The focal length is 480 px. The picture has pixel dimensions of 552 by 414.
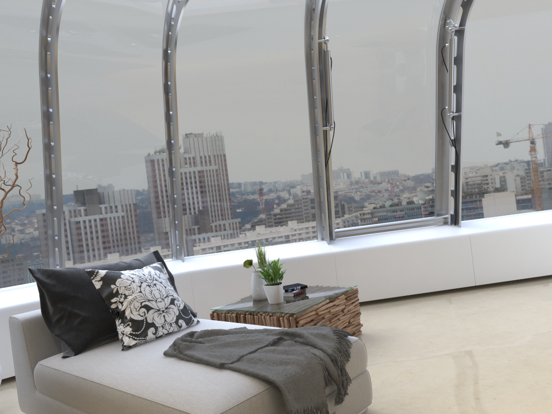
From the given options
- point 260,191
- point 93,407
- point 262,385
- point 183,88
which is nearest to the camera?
point 262,385

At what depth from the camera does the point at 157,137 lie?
16.6 ft

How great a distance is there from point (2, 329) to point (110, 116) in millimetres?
2140

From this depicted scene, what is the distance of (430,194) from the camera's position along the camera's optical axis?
5.69 metres

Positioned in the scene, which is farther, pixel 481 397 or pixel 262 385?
pixel 481 397

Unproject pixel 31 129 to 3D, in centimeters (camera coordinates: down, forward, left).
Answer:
(-69, 429, 220)

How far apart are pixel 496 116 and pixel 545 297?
211 cm

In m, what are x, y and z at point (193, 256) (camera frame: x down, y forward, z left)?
(0.57, 5.50, 0.95)

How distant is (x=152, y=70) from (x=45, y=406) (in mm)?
3246

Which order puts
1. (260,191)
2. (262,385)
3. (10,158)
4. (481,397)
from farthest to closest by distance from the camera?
(260,191), (10,158), (481,397), (262,385)

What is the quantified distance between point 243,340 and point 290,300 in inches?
53.5

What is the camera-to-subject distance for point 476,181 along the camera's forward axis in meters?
5.72

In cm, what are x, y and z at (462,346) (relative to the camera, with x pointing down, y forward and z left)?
(104, 356, -139)

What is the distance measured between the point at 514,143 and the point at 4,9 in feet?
17.6

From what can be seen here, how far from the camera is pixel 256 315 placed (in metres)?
3.69

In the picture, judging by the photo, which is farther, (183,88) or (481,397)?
(183,88)

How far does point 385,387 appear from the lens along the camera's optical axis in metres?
2.98

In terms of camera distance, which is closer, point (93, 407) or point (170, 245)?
point (93, 407)

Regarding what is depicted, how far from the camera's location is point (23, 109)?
4220 mm

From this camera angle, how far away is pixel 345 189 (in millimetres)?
5540

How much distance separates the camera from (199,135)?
5166mm

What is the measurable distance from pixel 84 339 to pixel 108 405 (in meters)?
0.71

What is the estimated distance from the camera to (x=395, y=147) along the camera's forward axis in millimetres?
5478
